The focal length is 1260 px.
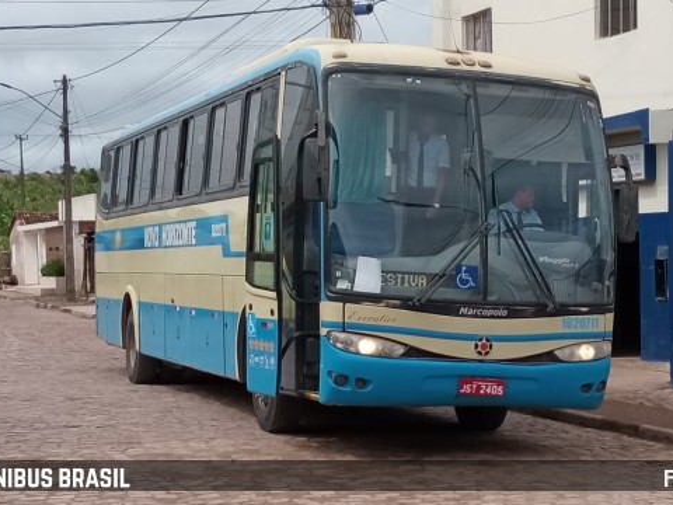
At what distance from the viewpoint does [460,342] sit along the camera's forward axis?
9.66m

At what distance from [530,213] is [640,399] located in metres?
4.97

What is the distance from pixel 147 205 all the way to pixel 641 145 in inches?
275

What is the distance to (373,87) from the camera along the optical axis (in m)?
10.0

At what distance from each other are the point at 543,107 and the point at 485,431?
352 centimetres

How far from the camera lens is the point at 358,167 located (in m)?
9.77

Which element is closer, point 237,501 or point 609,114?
point 237,501

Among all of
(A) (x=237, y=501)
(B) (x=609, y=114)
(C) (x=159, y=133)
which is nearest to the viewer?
(A) (x=237, y=501)

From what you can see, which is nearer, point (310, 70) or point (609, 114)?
point (310, 70)

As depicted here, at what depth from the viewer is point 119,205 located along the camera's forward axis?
713 inches

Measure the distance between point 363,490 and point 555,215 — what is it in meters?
2.78

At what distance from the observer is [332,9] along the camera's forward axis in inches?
844

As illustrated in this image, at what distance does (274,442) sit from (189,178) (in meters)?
4.09

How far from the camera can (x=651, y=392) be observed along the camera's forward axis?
579 inches

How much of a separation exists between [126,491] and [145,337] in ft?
25.5

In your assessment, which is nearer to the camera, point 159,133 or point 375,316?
point 375,316

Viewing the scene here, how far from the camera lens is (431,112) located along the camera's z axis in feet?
32.9

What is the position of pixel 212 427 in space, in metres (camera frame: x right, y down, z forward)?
(-1.21, 1.71, 12.36)

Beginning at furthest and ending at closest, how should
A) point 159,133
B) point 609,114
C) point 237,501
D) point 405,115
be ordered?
point 609,114, point 159,133, point 405,115, point 237,501

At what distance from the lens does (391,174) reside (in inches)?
386

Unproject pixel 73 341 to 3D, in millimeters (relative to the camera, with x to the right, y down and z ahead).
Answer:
(-5486, 1858, 26432)

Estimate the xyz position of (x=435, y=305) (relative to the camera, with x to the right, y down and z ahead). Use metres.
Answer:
(0.75, 0.40, 9.58)

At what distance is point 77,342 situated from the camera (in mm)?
26006
